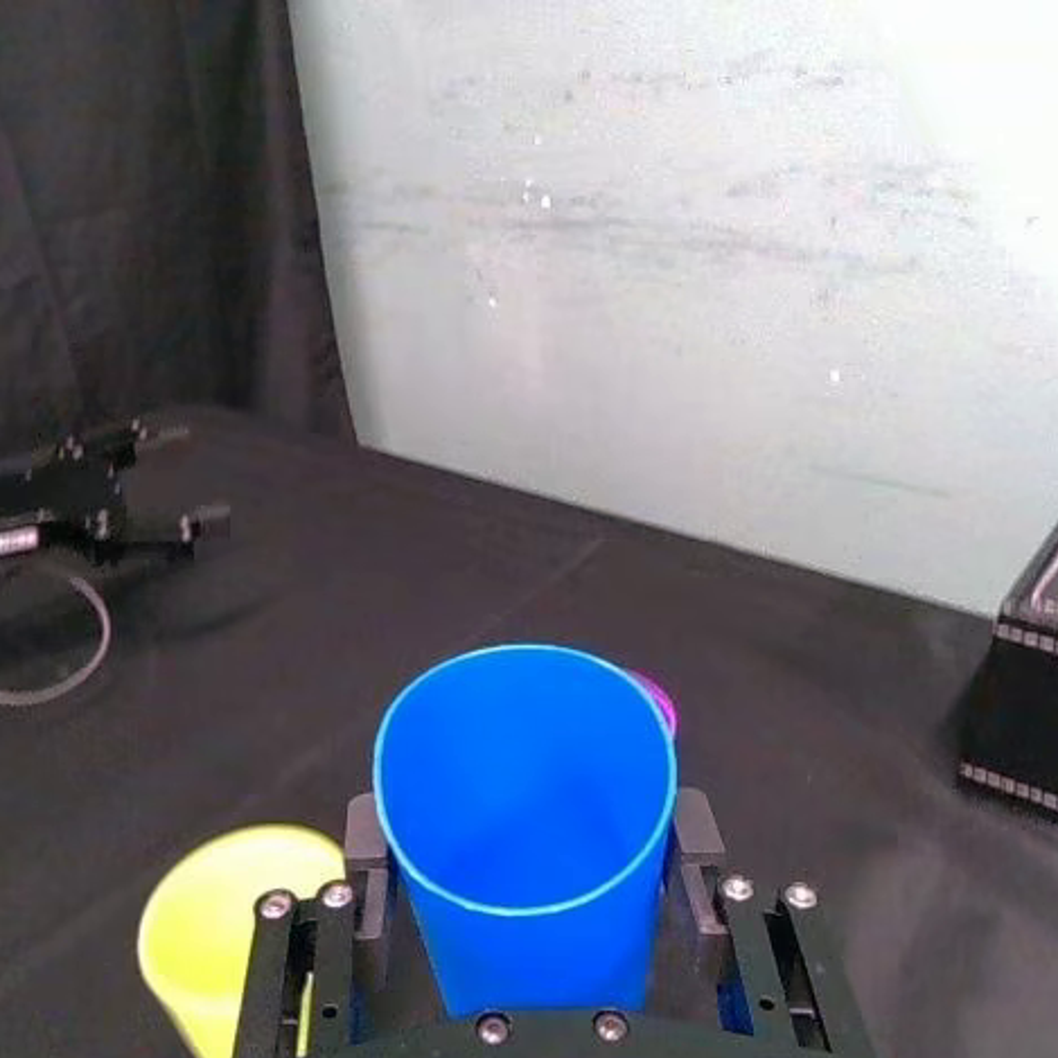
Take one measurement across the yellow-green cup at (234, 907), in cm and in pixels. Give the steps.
Physical span ≈ 6.6 cm
Endpoints: (172, 1017), (280, 827)
Apparent span = sqrt((280 - 172)^2 + (1017 - 827)^2) = 219 px
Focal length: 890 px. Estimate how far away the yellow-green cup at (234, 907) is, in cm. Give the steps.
Distance = focal length * physical span / apparent span = 890 * 6.6 / 219 = 26.8 cm
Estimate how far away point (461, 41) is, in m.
0.893
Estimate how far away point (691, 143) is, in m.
0.776
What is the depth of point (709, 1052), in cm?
11.2
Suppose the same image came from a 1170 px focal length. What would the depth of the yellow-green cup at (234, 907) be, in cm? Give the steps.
Distance = focal length * physical span / apparent span = 1170 * 6.6 / 219 = 35.3 cm
